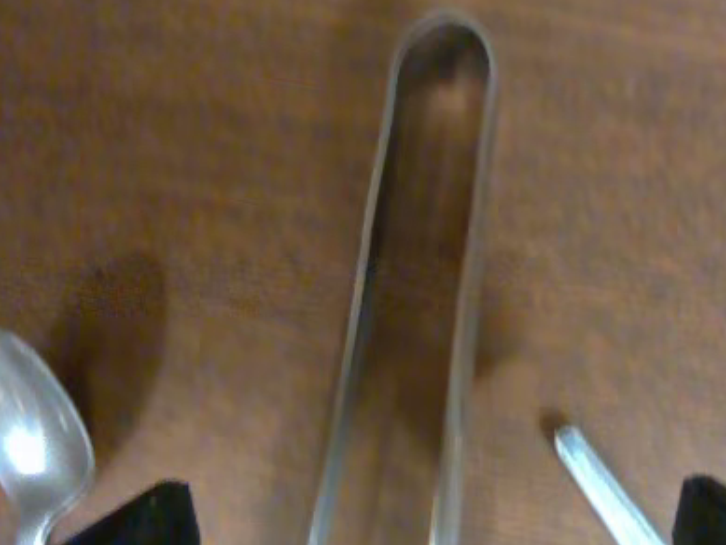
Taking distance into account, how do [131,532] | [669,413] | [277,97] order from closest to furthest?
[131,532] → [669,413] → [277,97]

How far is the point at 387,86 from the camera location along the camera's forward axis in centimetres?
14.1

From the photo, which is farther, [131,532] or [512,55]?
[512,55]

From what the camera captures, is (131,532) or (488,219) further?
(488,219)

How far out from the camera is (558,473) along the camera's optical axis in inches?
4.96

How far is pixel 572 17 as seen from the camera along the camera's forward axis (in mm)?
137

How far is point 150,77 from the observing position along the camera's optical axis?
150 millimetres

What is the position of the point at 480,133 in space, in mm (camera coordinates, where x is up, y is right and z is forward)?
(32, 27, 137)

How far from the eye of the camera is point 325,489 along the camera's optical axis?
133mm

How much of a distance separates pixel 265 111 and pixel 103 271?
0.052m

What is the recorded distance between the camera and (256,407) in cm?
13.7

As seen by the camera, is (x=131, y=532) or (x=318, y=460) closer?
(x=131, y=532)

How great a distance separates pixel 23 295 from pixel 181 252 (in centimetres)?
3.8

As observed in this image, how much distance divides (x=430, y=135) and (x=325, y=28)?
0.035 m

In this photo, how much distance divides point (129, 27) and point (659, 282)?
136 mm

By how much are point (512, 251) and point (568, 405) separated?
1.43 inches

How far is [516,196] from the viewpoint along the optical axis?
5.27 inches

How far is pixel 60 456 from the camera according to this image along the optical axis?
0.132m

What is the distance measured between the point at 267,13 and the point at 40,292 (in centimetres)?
8.2

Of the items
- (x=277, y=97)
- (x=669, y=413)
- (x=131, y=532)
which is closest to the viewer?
(x=131, y=532)

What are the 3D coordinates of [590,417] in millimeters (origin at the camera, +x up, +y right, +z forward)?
(-32, 50, 126)

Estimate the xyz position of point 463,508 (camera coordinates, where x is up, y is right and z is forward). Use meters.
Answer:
(-0.051, 0.022, 0.128)

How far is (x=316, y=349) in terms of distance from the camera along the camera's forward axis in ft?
0.448
